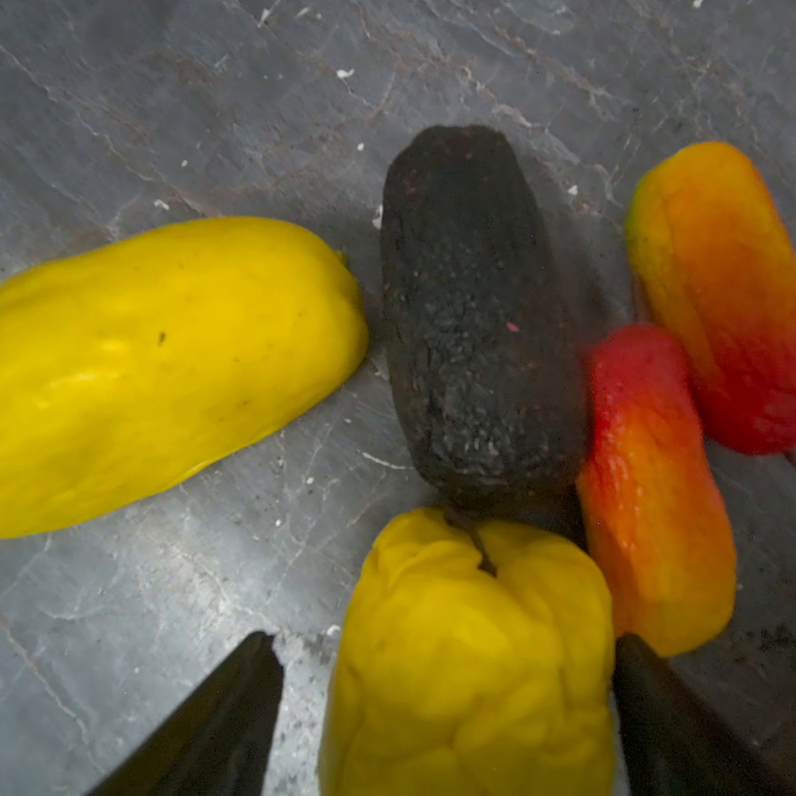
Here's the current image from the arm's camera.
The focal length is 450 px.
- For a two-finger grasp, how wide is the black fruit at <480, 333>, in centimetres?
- About 4.3 cm.
